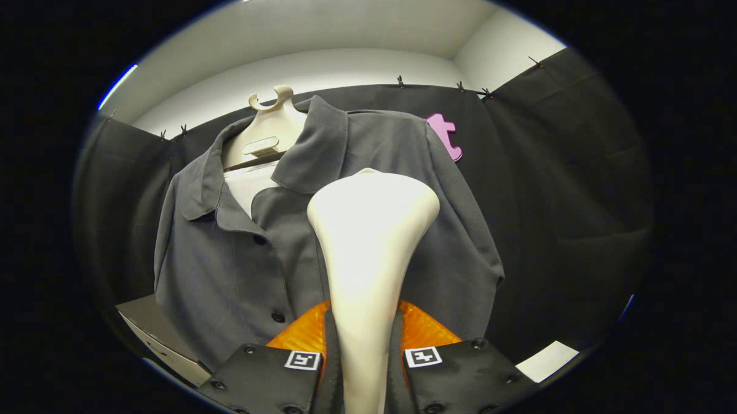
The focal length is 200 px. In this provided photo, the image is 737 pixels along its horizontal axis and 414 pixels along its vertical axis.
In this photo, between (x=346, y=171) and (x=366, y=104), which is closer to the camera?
(x=346, y=171)

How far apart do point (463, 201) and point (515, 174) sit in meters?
0.961

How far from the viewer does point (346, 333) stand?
89mm

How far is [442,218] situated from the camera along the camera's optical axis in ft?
0.594

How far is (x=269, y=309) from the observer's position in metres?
0.159

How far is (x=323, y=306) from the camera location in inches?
4.49

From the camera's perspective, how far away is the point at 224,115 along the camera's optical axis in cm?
87.7

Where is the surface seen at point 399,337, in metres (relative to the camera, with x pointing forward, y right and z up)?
(0.078, 0.016, -0.073)

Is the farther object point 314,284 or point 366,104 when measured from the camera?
point 366,104

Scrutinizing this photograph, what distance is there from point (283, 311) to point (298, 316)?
0.015 meters

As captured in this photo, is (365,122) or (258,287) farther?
(365,122)

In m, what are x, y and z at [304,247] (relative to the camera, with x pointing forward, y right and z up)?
(0.179, -0.060, -0.043)

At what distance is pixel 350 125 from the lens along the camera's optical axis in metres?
0.213

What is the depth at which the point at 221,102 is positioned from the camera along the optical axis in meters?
0.902

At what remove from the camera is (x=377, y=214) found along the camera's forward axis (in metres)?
0.124

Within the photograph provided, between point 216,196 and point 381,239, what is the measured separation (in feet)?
0.613

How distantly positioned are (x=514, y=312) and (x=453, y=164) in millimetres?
1121

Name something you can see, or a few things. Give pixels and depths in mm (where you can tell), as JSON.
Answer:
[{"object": "cream garment steamer", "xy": [368, 246], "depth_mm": 115}, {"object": "grey shirt", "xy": [229, 264], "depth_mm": 170}, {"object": "hanger", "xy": [270, 125]}]
